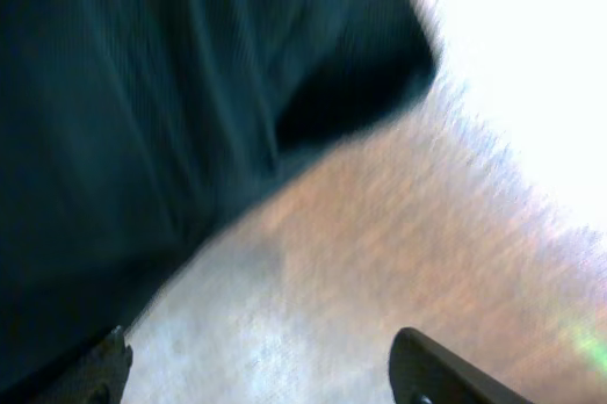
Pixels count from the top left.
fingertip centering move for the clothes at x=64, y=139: left by 0.054 meters / up by 0.045 meters
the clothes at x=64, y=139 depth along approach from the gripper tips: 0.031 meters
